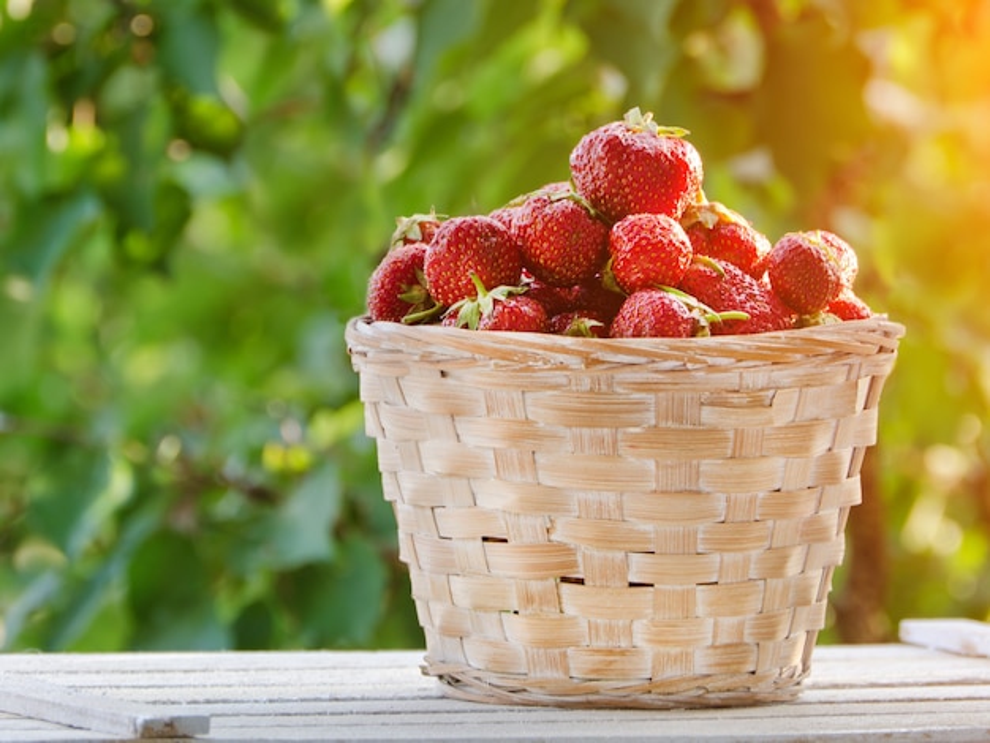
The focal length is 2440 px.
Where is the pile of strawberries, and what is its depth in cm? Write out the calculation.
Pixel: (614, 256)
Edge pixels: (381, 261), (851, 256)
Apparent span = sqrt((851 - 381)^2 + (261 - 256)^2) = 470 px
Physical span: about 14.2 cm
Distance = focal length * physical span / apparent span = 2440 * 14.2 / 470 = 73.7 cm
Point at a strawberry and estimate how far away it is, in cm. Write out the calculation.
Pixel: (636, 168)
Edge pixels: (570, 162), (702, 174)
Apparent span = sqrt((702 - 570)^2 + (174 - 162)^2) = 133 px
Physical span: about 4.1 cm
Distance = focal length * physical span / apparent span = 2440 * 4.1 / 133 = 75.2 cm
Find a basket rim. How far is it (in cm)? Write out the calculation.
Pixel: (625, 348)
Edge pixels: (350, 343), (895, 343)
Apparent span = 895 - 350 = 545 px
Physical span: about 15.6 cm
Distance = focal length * physical span / apparent span = 2440 * 15.6 / 545 = 69.8 cm
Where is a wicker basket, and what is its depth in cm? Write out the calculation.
Pixel: (622, 503)
Edge pixels: (394, 503), (859, 498)
Apparent span = sqrt((859 - 394)^2 + (503 - 498)^2) = 465 px
Physical span: about 13.7 cm
Distance = focal length * physical span / apparent span = 2440 * 13.7 / 465 = 71.9 cm
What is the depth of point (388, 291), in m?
0.755
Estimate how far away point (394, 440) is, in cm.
74.4
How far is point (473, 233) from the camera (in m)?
0.727
